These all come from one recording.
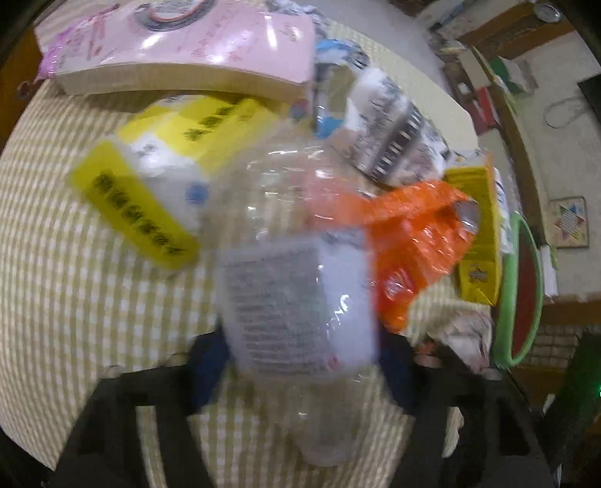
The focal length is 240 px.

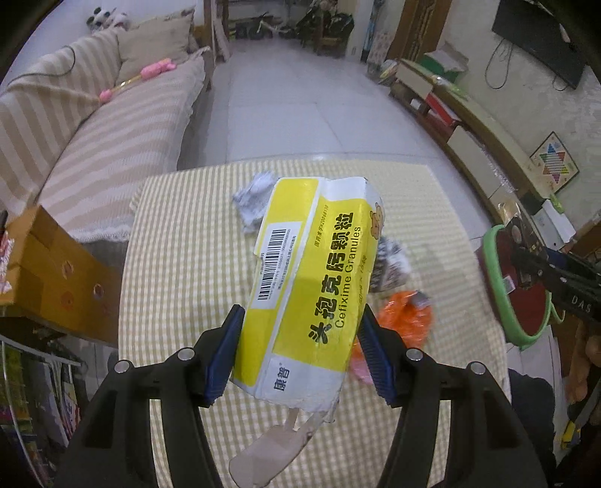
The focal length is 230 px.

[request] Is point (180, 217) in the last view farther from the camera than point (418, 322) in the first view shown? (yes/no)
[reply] Yes
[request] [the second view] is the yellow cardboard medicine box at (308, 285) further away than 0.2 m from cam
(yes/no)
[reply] No
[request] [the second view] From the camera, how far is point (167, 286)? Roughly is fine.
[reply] 0.25 m
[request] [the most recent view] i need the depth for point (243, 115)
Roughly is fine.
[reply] 1.20 m
